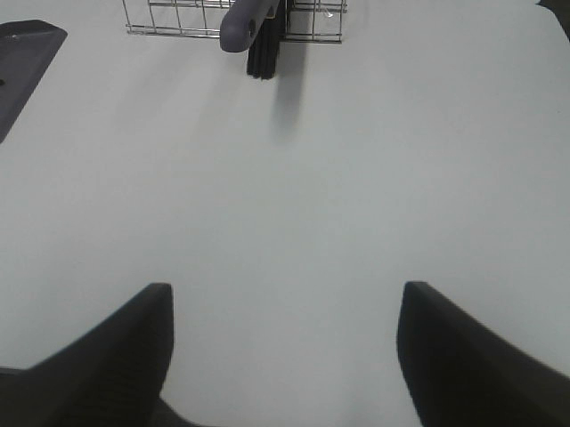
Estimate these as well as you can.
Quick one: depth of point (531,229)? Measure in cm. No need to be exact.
41 centimetres
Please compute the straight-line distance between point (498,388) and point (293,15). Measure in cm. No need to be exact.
64 centimetres
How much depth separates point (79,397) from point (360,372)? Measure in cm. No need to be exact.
27 centimetres
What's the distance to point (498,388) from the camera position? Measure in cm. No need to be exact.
7 centimetres
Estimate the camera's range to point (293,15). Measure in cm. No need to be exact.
65 centimetres
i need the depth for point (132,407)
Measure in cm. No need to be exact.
8 centimetres
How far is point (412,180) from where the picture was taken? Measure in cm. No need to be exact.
45 centimetres
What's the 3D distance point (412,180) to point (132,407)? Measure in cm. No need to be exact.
41 centimetres
